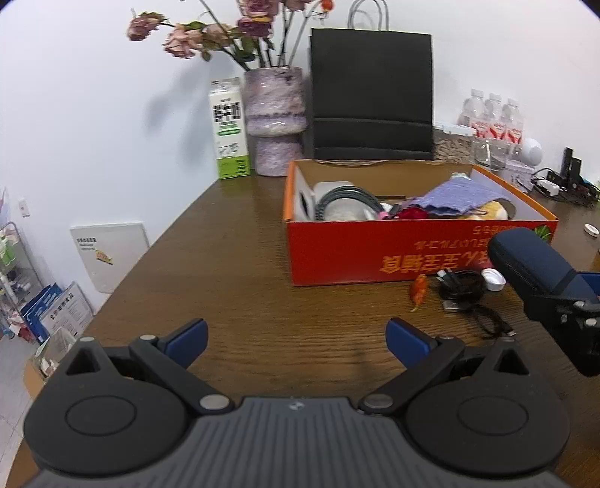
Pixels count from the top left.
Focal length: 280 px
The range from the camera to the pouch seen at (x=532, y=262) is 14.4 cm.
The depth of the black paper bag seen at (x=371, y=94) is 49.2 cm.
The point at (x=488, y=190) has a depth from the camera of 31.1 cm.
In camera coordinates, the red box seen at (x=337, y=255) has a depth of 25.3 cm.
The depth at the point at (x=122, y=285) is 29.3 cm.
The depth at the white cap seen at (x=493, y=279) is 24.5 cm.
The milk carton seen at (x=228, y=127) sits 56.8 cm from the camera.
In this image, the point at (x=479, y=134) is behind the point at (x=152, y=279) by roughly 22.8 cm.
